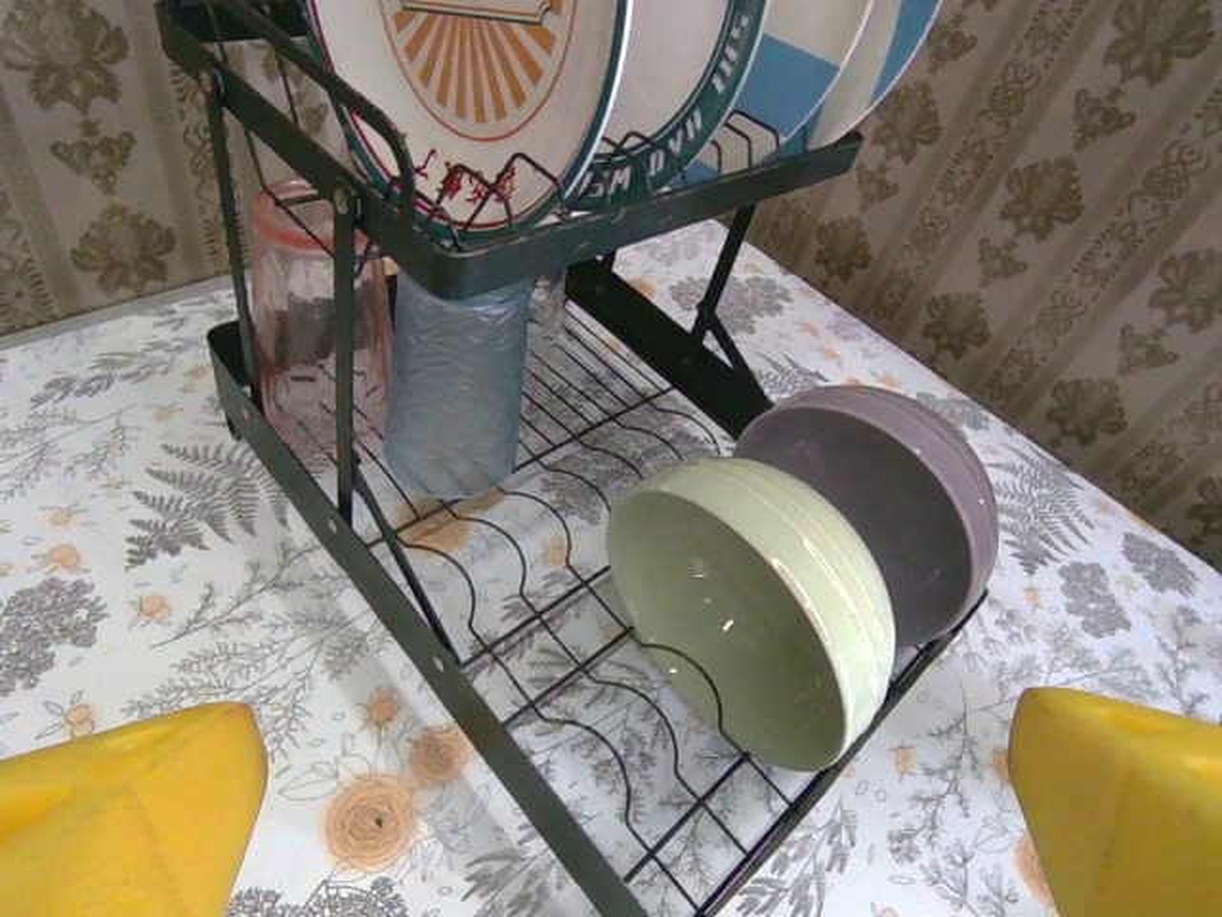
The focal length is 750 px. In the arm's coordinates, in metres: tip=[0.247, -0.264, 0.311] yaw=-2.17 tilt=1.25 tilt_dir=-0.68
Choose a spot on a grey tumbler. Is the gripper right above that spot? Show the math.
Grey tumbler: pixel (461, 392)
Going straight down, the gripper lands: below the picture
Offset right in the picture ≈ -0.046 m
Offset up in the picture ≈ 0.263 m
Picture right, in the arm's axes = (cos(yaw), sin(yaw)) = (cos(-2.17), sin(-2.17)) = (-0.564, -0.826)
Picture up, in the arm's axes = (-sin(yaw), cos(yaw)) = (0.826, -0.564)
Move = offset right × picture right + offset up × picture up = -0.046 × (-0.564, -0.826) + 0.263 × (0.826, -0.564) = (0.243, -0.110) m
Goal = tip + move = (0.247, -0.264) + (0.243, -0.110) = (0.490, -0.374) m
Distance to move = √(0.243² + (-0.110)²) = 0.267 m
Lined up (within 0.02 m)? 0.267 ≥ 0.02, so no
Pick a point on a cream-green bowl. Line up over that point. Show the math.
Cream-green bowl: pixel (764, 612)
Going straight down, the gripper lands: below the picture
Offset right in the picture ≈ 0.123 m
Offset up in the picture ≈ 0.174 m
Picture right, in the arm's axes = (cos(yaw), sin(yaw)) = (cos(-2.17), sin(-2.17)) = (-0.564, -0.826)
Picture up, in the arm's axes = (-sin(yaw), cos(yaw)) = (0.826, -0.564)
Move = offset right × picture right + offset up × picture up = 0.123 × (-0.564, -0.826) + 0.174 × (0.826, -0.564) = (0.074, -0.200) m
Goal = tip + move = (0.247, -0.264) + (0.074, -0.200) = (0.321, -0.464) m
Distance to move = √(0.074² + (-0.200)²) = 0.213 m
Lined up to begin with (within 0.02 m)? 0.213 ≥ 0.02, so no
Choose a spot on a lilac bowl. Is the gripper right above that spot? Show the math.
Lilac bowl: pixel (898, 497)
Going straight down, the gripper lands: below the picture
Offset right in the picture ≈ 0.174 m
Offset up in the picture ≈ 0.203 m
Picture right, in the arm's axes = (cos(yaw), sin(yaw)) = (cos(-2.17), sin(-2.17)) = (-0.564, -0.826)
Picture up, in the arm's axes = (-sin(yaw), cos(yaw)) = (0.826, -0.564)
Move = offset right × picture right + offset up × picture up = 0.174 × (-0.564, -0.826) + 0.203 × (0.826, -0.564) = (0.070, -0.258) m
Goal = tip + move = (0.247, -0.264) + (0.070, -0.258) = (0.317, -0.522) m
Distance to move = √(0.070² + (-0.258)²) = 0.267 m
Lined up (within 0.02 m)? 0.267 ≥ 0.02, so no
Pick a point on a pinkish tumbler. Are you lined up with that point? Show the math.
Pinkish tumbler: pixel (296, 308)
Going straight down, the gripper lands: below the picture
Offset right in the picture ≈ -0.134 m
Offset up in the picture ≈ 0.281 m
Picture right, in the arm's axes = (cos(yaw), sin(yaw)) = (cos(-2.17), sin(-2.17)) = (-0.564, -0.826)
Picture up, in the arm's axes = (-sin(yaw), cos(yaw)) = (0.826, -0.564)
Move = offset right × picture right + offset up × picture up = -0.134 × (-0.564, -0.826) + 0.281 × (0.826, -0.564) = (0.308, -0.048) m
Goal = tip + move = (0.247, -0.264) + (0.308, -0.048) = (0.555, -0.312) m
Distance to move = √(0.308² + (-0.048)²) = 0.312 m
Lined up (within 0.02 m)? 0.312 ≥ 0.02, so no
